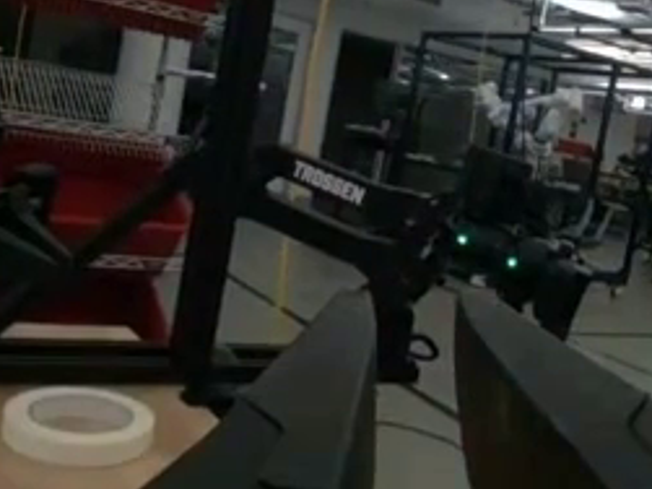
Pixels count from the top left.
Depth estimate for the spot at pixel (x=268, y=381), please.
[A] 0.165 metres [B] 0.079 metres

B

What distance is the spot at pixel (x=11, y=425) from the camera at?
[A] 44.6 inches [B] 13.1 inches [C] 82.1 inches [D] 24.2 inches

D

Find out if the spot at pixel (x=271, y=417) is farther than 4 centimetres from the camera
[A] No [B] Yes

B

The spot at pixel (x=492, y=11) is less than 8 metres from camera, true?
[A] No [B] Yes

B

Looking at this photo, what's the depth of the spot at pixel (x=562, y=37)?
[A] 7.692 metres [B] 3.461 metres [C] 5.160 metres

C

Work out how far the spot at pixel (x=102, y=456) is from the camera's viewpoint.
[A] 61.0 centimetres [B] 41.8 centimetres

A

